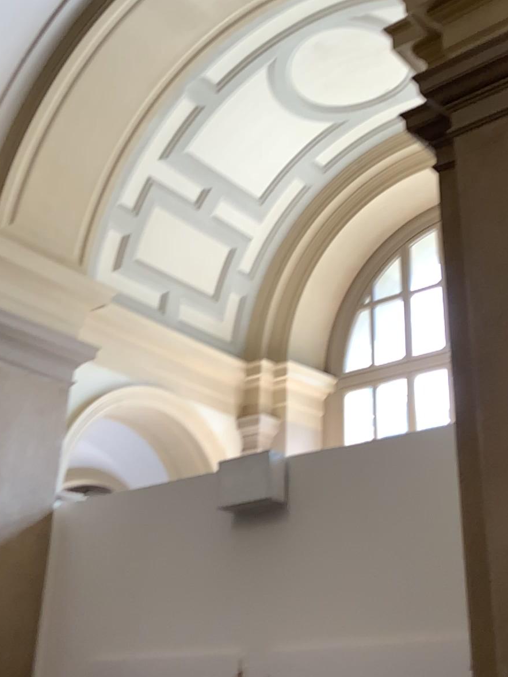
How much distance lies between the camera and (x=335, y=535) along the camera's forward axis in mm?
4843

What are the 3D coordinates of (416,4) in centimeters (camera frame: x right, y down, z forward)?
(75, -153, 411)

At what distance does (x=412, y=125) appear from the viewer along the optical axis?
4043 millimetres

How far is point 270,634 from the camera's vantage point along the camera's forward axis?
4.85m

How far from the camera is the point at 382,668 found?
14.4 feet

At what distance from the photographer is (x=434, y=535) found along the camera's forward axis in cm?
444

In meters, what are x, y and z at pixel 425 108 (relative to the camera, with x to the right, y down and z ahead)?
(0.75, -1.00, 3.92)

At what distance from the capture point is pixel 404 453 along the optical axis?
4.70 metres

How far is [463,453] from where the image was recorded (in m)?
3.24

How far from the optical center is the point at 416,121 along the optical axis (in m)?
3.99

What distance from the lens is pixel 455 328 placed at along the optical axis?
3.54 meters
